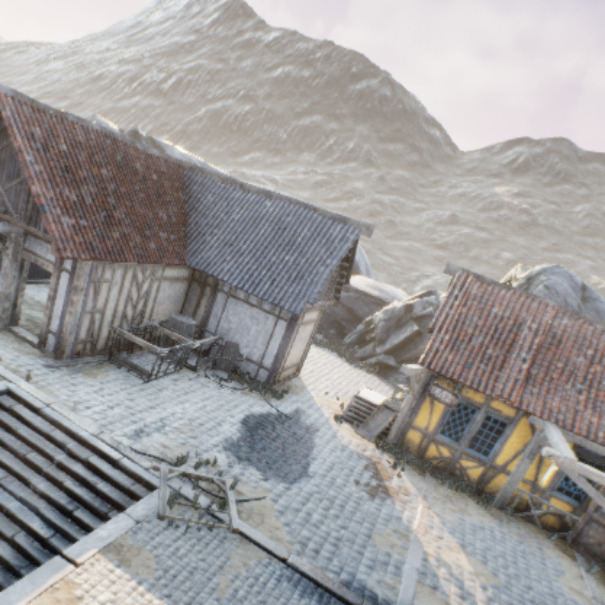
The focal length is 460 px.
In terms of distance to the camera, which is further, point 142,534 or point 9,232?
point 9,232

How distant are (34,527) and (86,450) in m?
1.73

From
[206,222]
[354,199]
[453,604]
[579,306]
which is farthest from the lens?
[354,199]

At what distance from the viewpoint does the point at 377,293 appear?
110ft

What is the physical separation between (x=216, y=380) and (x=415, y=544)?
7.55m

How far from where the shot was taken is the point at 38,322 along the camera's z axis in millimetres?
13601

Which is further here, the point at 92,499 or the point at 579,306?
the point at 579,306

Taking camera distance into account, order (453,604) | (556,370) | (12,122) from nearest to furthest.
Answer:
(453,604)
(12,122)
(556,370)

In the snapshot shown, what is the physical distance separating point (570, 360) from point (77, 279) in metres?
13.8

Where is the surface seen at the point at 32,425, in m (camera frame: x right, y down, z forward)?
(-5.75, 2.62, 9.01)

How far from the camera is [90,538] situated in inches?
257

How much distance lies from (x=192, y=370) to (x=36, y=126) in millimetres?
7857

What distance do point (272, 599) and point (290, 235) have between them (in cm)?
1136

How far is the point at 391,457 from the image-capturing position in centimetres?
1407

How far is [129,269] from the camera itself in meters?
13.0

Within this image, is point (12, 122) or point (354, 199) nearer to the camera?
point (12, 122)

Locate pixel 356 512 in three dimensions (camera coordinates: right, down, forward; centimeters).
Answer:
(120, 484, 1030)

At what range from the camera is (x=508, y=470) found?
13656 mm

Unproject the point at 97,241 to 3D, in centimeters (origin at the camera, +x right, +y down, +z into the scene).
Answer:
(-528, -153, 1166)

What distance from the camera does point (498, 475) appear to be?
13.7 meters

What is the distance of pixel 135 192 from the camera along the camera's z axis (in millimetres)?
14272

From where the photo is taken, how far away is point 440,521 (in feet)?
37.6

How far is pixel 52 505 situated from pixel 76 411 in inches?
91.3
